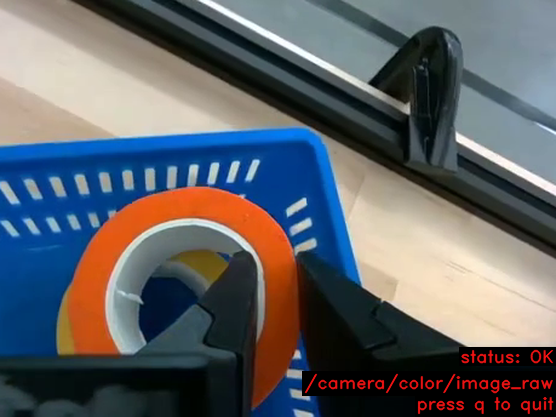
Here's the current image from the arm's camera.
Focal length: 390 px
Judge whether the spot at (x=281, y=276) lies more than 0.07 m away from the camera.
Yes.
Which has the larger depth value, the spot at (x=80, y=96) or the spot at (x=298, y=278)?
The spot at (x=80, y=96).
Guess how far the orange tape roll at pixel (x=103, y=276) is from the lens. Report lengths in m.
Roughly 0.102 m.
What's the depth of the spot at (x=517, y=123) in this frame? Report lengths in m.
Roughly 1.072 m.
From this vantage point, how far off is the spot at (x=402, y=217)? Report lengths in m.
Roughly 0.204 m.
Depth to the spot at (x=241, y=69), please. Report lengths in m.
Roughly 0.187 m.
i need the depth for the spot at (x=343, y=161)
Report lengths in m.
Roughly 0.202 m.
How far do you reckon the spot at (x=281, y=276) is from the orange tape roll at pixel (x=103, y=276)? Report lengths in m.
Roughly 0.048 m.
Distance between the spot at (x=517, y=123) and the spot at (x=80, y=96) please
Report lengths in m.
Roughly 1.162 m.
